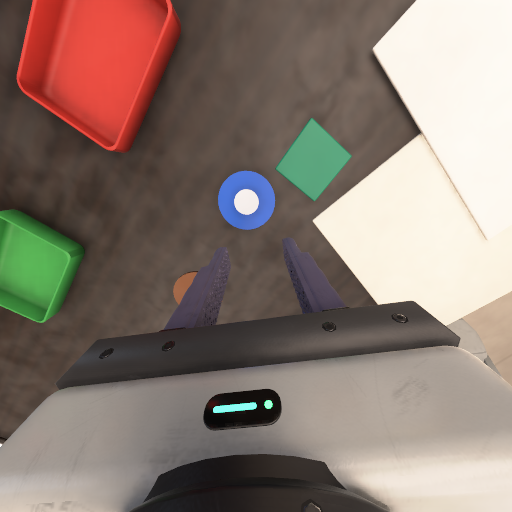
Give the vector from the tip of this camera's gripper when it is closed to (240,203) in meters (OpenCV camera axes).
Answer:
(-0.018, -0.057, 0.016)

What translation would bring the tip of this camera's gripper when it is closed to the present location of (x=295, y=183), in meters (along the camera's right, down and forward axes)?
(0.045, -0.079, 0.014)

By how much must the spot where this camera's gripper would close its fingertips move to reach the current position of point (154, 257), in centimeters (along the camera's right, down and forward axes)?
(-13.4, 0.5, 5.2)

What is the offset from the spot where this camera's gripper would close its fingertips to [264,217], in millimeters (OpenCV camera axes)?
(10, -43, 26)

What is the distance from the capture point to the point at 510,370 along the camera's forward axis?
1.425 metres

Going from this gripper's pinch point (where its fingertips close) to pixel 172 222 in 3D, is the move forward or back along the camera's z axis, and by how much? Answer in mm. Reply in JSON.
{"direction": "forward", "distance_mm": 34}

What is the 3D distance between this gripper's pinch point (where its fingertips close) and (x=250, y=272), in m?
0.066

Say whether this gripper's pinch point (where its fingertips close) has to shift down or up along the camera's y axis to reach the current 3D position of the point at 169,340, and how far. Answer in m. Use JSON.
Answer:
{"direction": "down", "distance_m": 0.035}

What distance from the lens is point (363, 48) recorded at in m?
0.181

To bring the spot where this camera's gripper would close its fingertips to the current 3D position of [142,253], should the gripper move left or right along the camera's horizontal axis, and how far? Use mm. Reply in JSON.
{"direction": "left", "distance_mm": 149}

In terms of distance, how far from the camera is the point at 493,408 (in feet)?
0.134

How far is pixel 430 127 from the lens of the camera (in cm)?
20.0

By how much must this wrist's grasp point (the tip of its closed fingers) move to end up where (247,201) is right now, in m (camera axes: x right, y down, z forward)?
(-0.010, -0.059, 0.015)

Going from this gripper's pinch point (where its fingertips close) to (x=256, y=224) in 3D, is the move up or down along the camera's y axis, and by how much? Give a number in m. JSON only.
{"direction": "up", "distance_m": 0.035}

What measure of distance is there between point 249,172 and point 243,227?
62mm

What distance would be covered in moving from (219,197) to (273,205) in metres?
0.063

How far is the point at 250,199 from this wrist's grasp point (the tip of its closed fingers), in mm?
63

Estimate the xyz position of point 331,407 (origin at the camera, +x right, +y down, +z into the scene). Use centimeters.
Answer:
(1.7, 3.5, 4.5)

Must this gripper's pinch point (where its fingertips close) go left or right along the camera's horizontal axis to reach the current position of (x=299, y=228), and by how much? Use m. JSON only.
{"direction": "right", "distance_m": 0.054}

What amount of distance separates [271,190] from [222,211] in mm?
62
